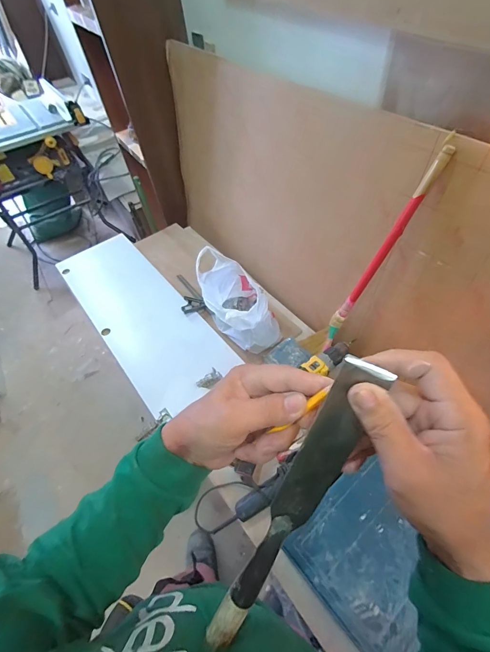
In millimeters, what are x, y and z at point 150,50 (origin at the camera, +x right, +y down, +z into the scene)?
(-379, -1118, 1342)

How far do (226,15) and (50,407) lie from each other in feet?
6.54

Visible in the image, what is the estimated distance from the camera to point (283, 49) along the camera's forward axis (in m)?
0.93

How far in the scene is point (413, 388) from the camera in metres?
0.24

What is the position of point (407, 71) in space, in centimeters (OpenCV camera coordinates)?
(35.3, -54.9, 69.1)

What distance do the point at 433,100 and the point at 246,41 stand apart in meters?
0.73

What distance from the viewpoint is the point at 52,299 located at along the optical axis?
2.38 metres

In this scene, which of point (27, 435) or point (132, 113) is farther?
point (27, 435)

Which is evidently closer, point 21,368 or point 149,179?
point 149,179

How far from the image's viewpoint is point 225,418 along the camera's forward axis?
260 mm

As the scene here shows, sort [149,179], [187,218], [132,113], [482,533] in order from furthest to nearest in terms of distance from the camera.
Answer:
[187,218] → [149,179] → [132,113] → [482,533]

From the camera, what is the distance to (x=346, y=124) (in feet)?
2.57

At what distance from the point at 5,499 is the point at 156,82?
79.90 inches

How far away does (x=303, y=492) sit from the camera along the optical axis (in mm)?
267

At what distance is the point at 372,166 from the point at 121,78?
117.6 centimetres

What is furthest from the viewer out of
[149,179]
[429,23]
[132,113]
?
[149,179]

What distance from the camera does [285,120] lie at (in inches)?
38.08

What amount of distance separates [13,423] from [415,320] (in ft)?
6.72

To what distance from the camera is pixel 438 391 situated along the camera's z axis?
0.696 feet

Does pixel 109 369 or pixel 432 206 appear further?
pixel 109 369

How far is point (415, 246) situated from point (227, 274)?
65.7 cm

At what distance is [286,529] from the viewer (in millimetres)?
276

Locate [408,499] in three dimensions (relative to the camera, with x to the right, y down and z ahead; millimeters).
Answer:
(106, 112, 201)
